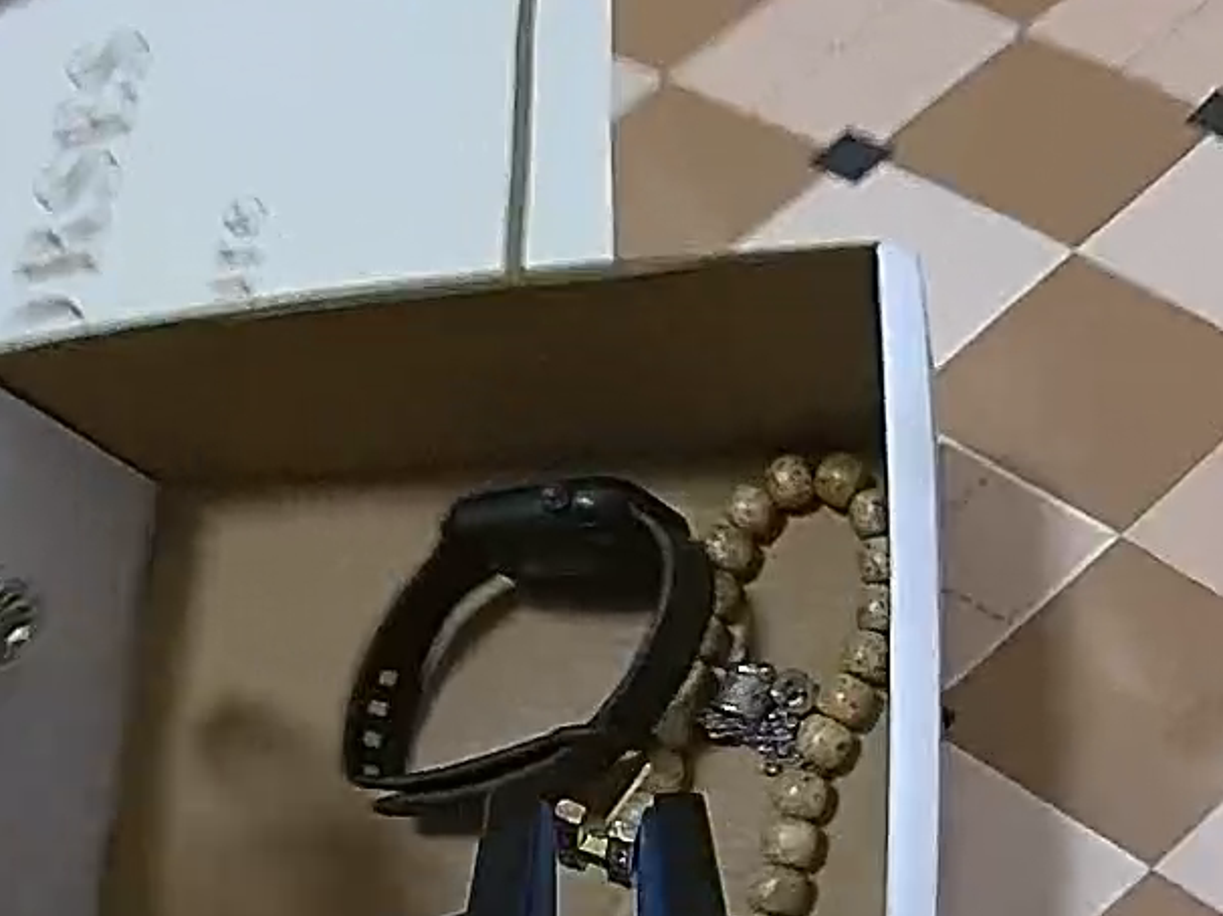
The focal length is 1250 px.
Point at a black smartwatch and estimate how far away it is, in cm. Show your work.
Position in the image: (562, 537)
Opposite edges: (449, 806), (626, 481)
Size in the image = sqrt((626 - 449)^2 + (806 - 481)^2) = 370 px
Physical size: about 6.3 cm
Distance = focal length * physical size / size in the image = 1250 * 6.3 / 370 = 21.3 cm
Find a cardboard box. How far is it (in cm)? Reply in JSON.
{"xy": [124, 848], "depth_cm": 24.8}
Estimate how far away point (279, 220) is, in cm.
29.6
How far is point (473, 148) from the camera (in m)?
0.285
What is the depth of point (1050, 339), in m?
0.226
